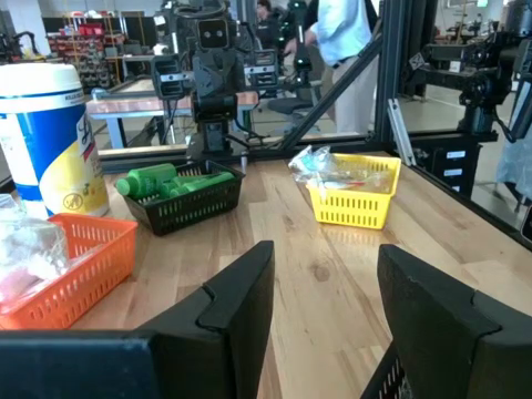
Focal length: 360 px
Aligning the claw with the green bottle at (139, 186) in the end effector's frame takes 22 cm left and 9 cm down.
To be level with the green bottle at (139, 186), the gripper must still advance 35 cm.
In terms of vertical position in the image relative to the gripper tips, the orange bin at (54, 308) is further down.
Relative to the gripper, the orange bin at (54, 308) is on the left.
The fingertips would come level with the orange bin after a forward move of 16 cm.
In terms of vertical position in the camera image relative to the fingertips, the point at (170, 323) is further down.
